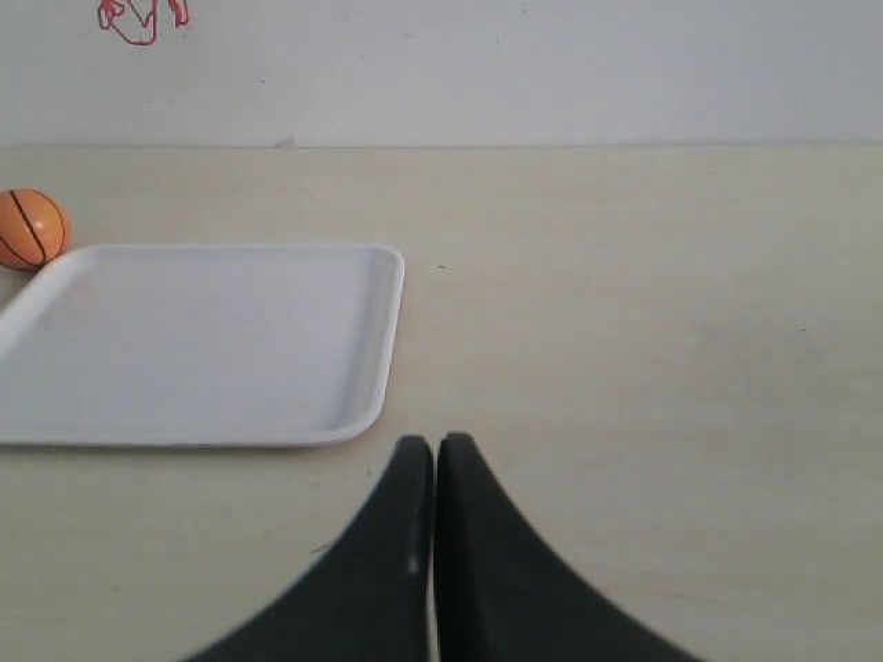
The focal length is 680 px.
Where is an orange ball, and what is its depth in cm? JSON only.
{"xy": [35, 224], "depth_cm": 49.0}
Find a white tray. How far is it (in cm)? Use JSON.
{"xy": [135, 345], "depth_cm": 43.2}
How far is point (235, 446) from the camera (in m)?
0.36
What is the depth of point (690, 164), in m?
0.61
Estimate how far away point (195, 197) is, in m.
0.60
